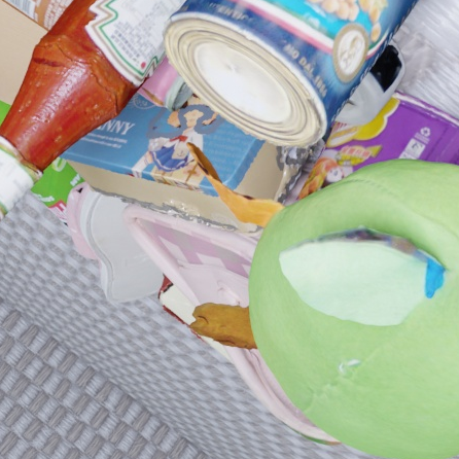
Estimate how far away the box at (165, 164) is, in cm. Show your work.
Endpoints: (85, 136), (285, 192)
Actual size ~ 13.9 cm
Size in the image = sqrt((285 - 85)**2 + (192 - 136)**2) = 208 px
Focal length ~ 940 px
Distance from the camera = focal length * actual size / size in the image = 940 * 13.9 / 208 = 62.8 cm
